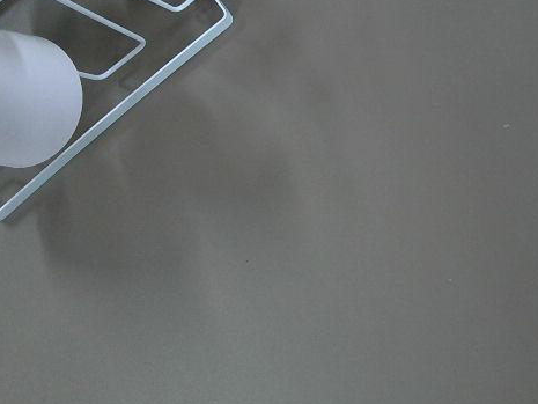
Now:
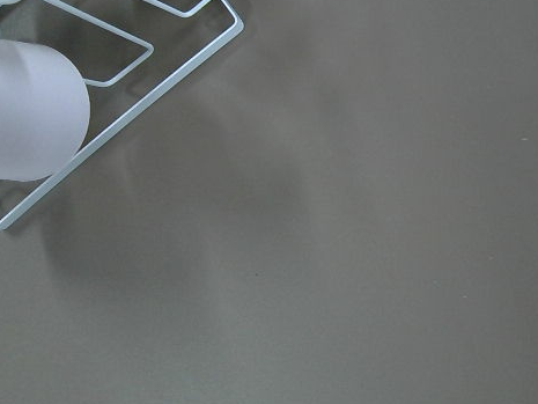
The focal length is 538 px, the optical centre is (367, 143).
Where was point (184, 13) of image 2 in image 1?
[175, 7]
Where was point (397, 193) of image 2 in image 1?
[383, 180]
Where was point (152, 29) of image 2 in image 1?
[144, 23]
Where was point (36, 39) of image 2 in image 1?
[32, 33]
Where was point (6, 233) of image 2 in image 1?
[3, 223]
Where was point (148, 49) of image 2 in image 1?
[140, 42]
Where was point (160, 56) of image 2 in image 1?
[152, 49]
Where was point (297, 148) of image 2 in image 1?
[286, 137]
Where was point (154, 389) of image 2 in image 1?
[148, 374]
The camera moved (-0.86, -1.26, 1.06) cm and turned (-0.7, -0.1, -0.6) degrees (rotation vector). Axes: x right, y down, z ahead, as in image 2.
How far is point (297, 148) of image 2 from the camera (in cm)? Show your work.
Same point in image 1: (286, 137)
Lens distortion: small
Without the rotation = (286, 137) rotated by (0.7, 0.1, 0.6) degrees = (287, 130)
Shift in y = 130 - 148 = -18 px
Pixels from centre = 130 - 143 = -13 px
Depth = (focal length * move down - pixels from centre * move ahead) / shift = (538 * (-1.26) - (-13) * 1.06) / (-18) = (-677.88 - (-13.78)) / (-18) = -664.1 / (-18) = 36.9 cm
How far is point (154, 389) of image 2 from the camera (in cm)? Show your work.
Same point in image 1: (148, 374)
Lens distortion: small
Without the rotation = (148, 374) rotated by (0.7, 0.1, 0.6) degrees = (148, 364)
Shift in y = 364 - 389 = -25 px
Pixels from centre = 364 - 143 = 221 px
Depth = (focal length * move down - pixels from centre * move ahead) / shift = (538 * (-1.26) - 221 * 1.06) / (-25) = (-677.88 - 234.26) / (-25) = -912.14 / (-25) = 36.5 cm
